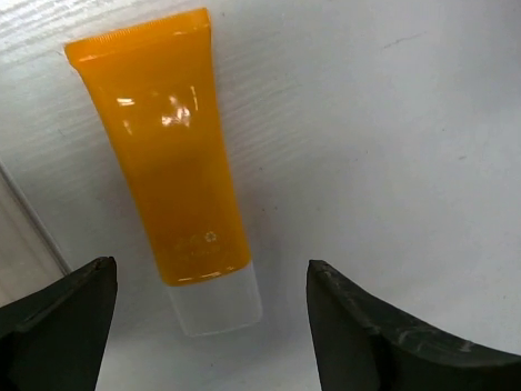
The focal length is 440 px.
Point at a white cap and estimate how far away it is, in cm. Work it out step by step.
Position in the image: (214, 301)
Edge pixels: (176, 315), (258, 291)
Size in the image = sqrt((258 - 176)^2 + (315 - 291)^2) = 85 px
Real size ≈ 3.5 cm
Depth = focal length * real size / size in the image = 440 * 3.5 / 85 = 18.1 cm
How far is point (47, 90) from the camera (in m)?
0.14
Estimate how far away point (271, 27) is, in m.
0.15
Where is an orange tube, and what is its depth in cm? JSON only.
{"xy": [169, 150], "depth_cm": 14.3}
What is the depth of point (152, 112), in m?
0.14
